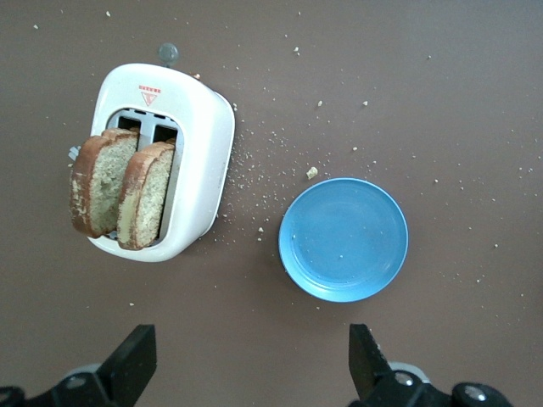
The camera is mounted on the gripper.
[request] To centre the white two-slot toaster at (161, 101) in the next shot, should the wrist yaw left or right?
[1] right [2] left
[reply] 2
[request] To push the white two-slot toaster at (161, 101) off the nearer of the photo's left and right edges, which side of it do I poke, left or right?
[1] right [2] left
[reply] 1
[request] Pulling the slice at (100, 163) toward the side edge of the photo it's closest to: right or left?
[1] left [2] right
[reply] 1
